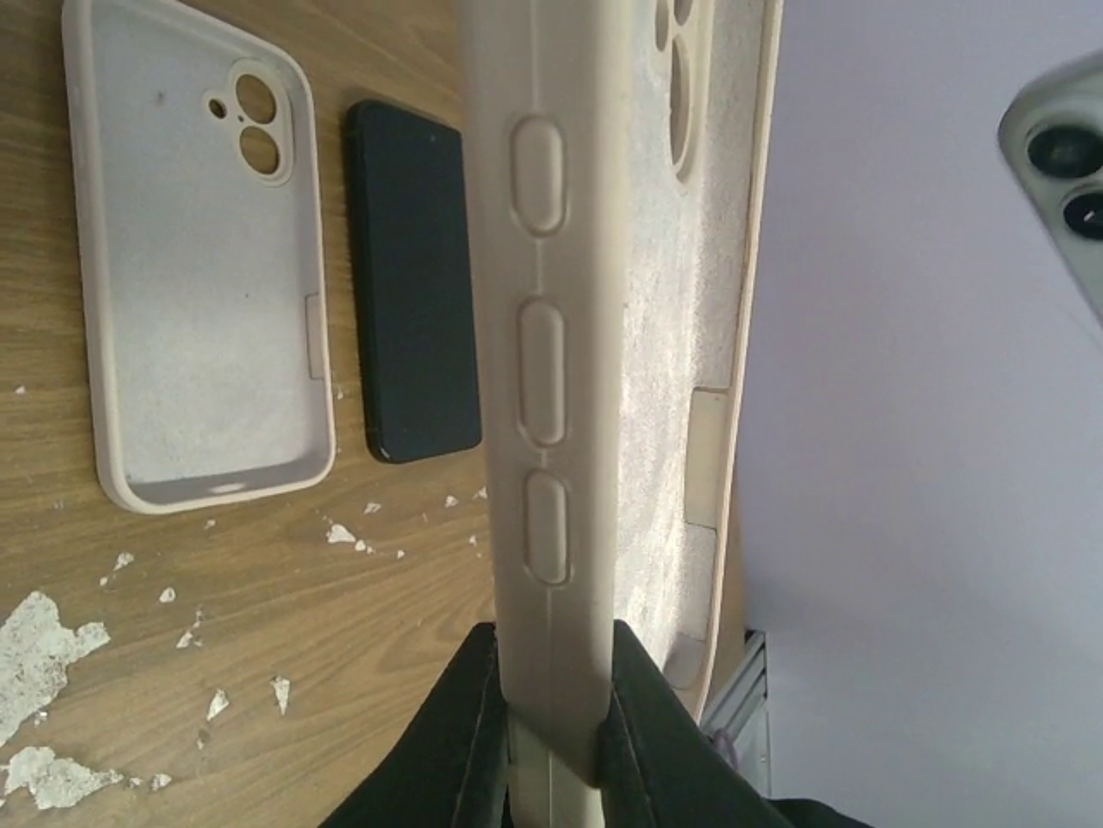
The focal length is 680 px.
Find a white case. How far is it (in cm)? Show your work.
Position in the image: (200, 249)
Opposite edges: (82, 259), (319, 240)
Apparent size = sqrt((319 - 82)**2 + (259 - 240)**2) = 238 px
Actual size ~ 7.9 cm
Distance = focal length * actual size / apparent size = 680 * 7.9 / 238 = 22.6 cm
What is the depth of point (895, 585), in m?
0.69
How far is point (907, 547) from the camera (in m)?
0.68
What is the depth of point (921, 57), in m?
0.63
